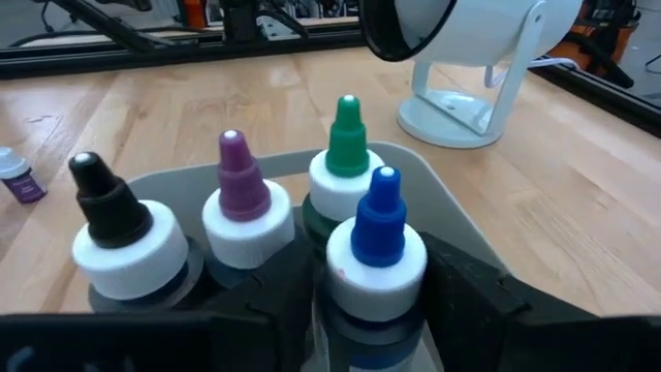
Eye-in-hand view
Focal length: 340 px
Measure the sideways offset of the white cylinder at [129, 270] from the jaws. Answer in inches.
Left: 2.6 in.
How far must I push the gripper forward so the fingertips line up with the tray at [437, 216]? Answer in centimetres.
About 2.7 cm.
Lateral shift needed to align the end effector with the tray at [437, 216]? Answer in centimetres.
Right: 3.2 cm.
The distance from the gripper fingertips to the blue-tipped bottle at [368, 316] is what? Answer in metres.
About 0.027 m.
